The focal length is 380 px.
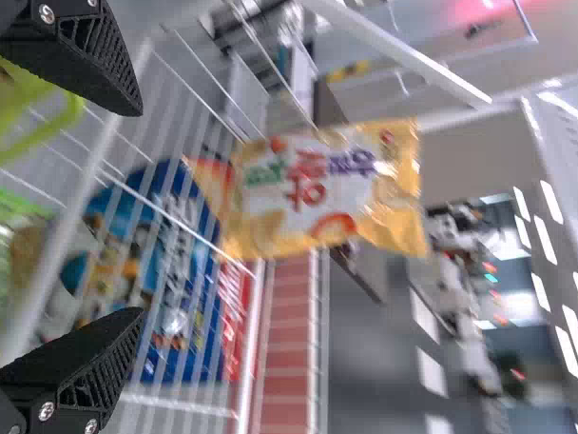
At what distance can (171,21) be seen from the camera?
0.38m

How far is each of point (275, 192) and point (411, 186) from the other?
0.15 metres

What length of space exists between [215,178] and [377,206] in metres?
0.21

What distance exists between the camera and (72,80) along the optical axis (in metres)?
0.13

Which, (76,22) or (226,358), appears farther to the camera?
(226,358)

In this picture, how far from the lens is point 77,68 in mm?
121

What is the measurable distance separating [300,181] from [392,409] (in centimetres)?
405.8

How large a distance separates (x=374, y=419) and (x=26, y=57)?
3873 mm

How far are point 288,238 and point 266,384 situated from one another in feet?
0.57

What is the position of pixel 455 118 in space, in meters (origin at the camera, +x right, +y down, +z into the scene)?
(0.208, -0.123, 0.462)

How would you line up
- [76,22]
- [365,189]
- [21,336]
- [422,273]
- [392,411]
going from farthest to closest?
1. [422,273]
2. [392,411]
3. [365,189]
4. [21,336]
5. [76,22]

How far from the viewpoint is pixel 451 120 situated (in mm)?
465

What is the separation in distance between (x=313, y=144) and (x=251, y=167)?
0.08m

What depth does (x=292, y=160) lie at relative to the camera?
1.466ft

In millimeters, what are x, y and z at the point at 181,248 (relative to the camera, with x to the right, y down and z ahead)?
(-127, 37, 443)

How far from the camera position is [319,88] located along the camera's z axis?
149.5cm

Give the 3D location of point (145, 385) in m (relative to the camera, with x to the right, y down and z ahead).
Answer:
(-0.151, 0.179, 0.398)

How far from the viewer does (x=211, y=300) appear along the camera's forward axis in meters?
0.44

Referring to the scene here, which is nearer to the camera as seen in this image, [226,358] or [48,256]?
[48,256]

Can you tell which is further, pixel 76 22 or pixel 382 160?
pixel 382 160

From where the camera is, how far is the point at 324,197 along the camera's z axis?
413 millimetres

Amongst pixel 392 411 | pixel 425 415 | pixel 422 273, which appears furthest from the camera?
pixel 422 273

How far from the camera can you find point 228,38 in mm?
2379
